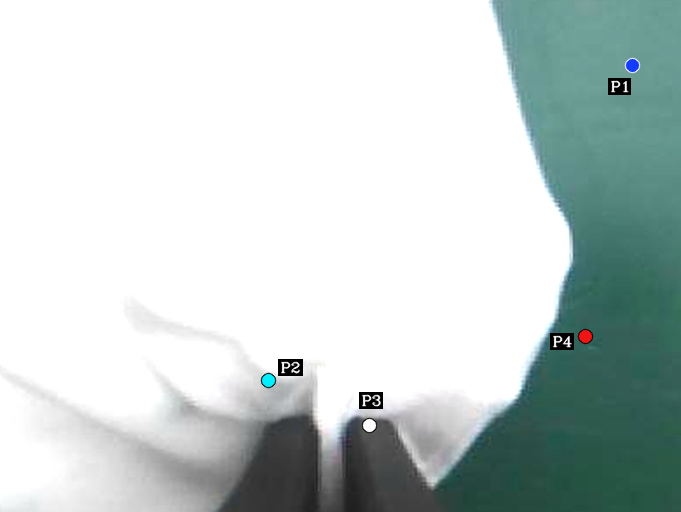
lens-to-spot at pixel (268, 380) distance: 5 inches
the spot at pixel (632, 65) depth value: 5 inches
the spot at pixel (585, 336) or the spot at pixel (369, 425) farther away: The spot at pixel (585, 336)
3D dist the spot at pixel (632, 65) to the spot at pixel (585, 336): 2 inches
